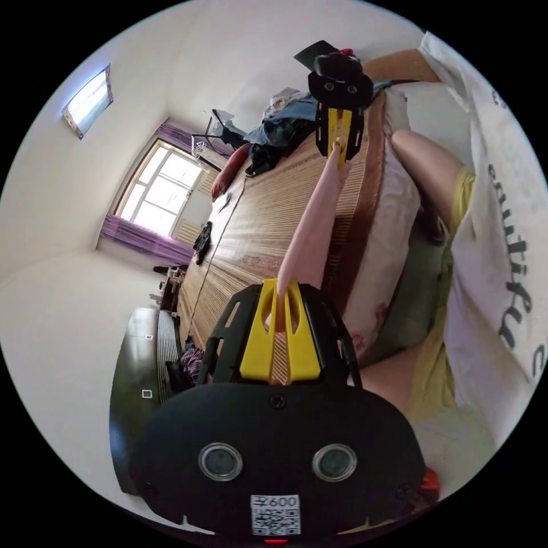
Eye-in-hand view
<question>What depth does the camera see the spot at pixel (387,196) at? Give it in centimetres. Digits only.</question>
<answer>41.9</answer>
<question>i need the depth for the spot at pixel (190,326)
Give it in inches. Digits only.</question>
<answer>57.4</answer>
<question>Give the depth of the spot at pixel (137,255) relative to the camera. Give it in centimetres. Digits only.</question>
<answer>375.8</answer>
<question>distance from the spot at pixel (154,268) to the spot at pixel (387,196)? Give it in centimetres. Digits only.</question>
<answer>552.8</answer>
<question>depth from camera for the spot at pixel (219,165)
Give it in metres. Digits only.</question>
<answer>3.376</answer>
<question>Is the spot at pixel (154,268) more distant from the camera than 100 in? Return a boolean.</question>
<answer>true</answer>
